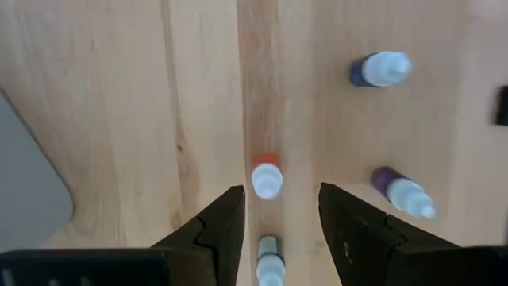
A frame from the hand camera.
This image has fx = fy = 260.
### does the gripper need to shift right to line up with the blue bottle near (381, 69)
Yes

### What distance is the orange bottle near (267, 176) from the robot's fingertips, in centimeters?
Roughly 4 cm

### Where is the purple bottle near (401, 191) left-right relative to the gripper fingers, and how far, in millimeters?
73 mm to the right

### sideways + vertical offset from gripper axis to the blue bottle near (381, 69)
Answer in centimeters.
5 cm to the right / 5 cm up

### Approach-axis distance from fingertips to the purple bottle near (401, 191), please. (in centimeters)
Roughly 3 cm

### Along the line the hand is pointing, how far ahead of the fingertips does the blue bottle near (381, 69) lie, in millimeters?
Roughly 40 mm

